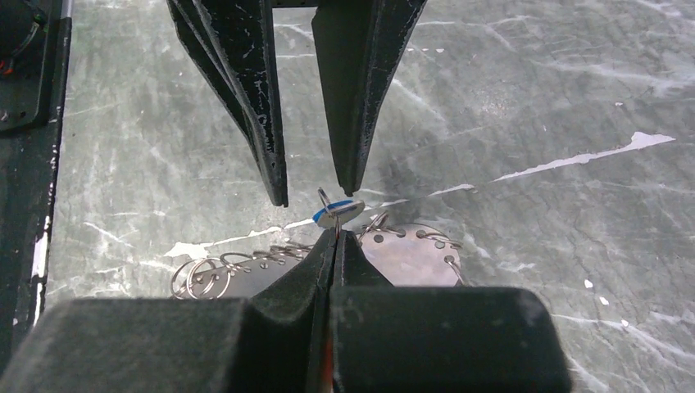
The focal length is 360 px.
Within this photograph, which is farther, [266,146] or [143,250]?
[143,250]

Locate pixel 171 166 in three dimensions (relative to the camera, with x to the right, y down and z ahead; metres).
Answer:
(-0.139, -0.022, 0.270)

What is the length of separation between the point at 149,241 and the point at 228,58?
0.685ft

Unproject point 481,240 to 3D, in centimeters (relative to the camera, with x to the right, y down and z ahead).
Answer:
(7.5, 2.7, 20.9)

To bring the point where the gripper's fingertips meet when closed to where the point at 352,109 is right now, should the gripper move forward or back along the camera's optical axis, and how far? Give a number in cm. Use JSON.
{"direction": "back", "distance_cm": 2.4}

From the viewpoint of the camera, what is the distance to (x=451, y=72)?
0.795 ft

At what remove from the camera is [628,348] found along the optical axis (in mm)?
180

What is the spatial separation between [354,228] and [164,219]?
143 millimetres

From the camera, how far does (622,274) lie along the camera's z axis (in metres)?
0.189

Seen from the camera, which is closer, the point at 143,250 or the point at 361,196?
the point at 361,196

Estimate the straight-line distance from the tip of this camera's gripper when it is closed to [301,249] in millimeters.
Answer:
87

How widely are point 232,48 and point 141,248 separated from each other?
21.6 cm

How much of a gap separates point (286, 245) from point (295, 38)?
0.162m

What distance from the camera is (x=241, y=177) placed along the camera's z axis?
0.834 ft

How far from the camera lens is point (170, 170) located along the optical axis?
10.61 inches

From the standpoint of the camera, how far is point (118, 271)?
255 mm

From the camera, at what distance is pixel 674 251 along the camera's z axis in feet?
0.612

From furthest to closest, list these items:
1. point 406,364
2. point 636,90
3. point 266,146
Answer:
1. point 636,90
2. point 266,146
3. point 406,364

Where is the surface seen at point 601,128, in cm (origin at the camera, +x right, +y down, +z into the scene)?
(14.9, -4.0, 21.2)

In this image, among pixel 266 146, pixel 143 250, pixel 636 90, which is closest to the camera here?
pixel 266 146

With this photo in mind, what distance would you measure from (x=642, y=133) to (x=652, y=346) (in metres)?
0.117

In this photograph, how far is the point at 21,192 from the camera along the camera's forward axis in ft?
0.962

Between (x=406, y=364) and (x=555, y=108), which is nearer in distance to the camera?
(x=406, y=364)

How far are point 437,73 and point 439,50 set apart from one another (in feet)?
0.061

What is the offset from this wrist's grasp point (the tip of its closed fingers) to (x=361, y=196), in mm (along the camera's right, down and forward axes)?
(11, -17, 82)

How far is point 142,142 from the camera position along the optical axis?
28.3 centimetres

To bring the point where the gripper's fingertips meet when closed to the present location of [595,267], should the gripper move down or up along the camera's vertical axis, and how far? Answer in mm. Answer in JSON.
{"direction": "down", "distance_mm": 21}
